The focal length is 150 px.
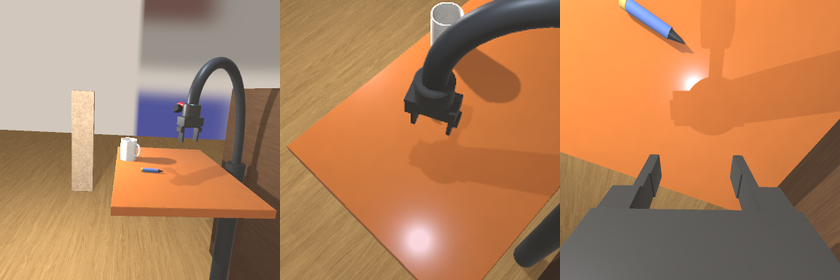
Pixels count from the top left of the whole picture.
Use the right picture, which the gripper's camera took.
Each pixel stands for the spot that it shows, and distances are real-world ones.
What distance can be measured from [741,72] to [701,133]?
127 millimetres

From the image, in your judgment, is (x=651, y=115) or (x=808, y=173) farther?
(x=808, y=173)

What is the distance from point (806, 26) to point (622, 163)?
404mm

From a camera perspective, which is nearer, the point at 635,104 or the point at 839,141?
the point at 635,104

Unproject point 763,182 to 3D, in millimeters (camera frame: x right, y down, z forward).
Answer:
(145, 98, 341)

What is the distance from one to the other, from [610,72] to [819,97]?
36.0 cm

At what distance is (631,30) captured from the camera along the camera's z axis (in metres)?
0.214

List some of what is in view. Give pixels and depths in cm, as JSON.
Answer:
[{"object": "marker", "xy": [650, 20], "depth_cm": 19.6}]

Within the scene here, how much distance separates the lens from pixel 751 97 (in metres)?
0.258

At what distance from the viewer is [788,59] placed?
0.764ft

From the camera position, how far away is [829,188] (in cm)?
39.3

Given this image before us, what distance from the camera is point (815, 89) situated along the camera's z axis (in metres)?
0.253

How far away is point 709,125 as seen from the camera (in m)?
0.280

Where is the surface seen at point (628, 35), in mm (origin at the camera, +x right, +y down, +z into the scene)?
(-109, -159, 217)

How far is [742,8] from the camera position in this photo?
205 millimetres

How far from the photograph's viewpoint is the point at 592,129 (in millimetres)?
283

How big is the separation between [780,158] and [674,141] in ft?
0.740

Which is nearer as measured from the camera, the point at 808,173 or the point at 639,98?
the point at 639,98
